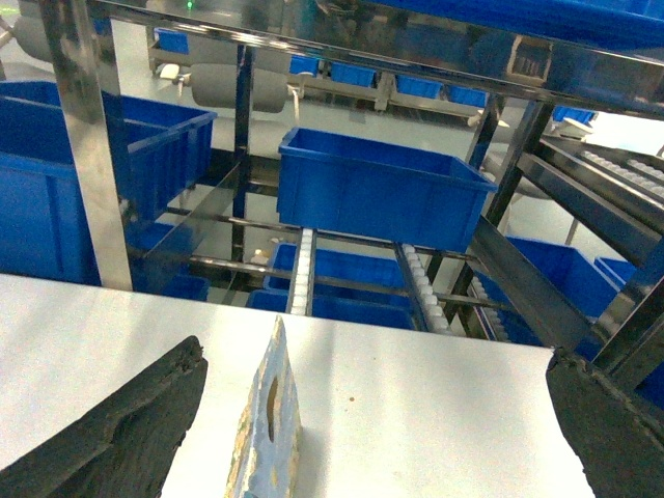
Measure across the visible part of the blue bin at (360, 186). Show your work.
Actual size ≈ 44.0 cm
Opposite edges: (280, 172), (480, 209)
Size in pixels = sqrt((480 - 280)^2 + (209 - 172)^2) = 203 px
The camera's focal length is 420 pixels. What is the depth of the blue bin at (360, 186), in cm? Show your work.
Distance from the camera = focal length * actual size / size in pixels = 420 * 44.0 / 203 = 91.0 cm
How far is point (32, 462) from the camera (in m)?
0.063
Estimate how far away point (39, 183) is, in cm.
50.3
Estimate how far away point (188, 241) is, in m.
0.774
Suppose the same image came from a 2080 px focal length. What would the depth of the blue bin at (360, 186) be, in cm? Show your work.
Distance from the camera = focal length * actual size / size in pixels = 2080 * 44.0 / 203 = 450.8 cm
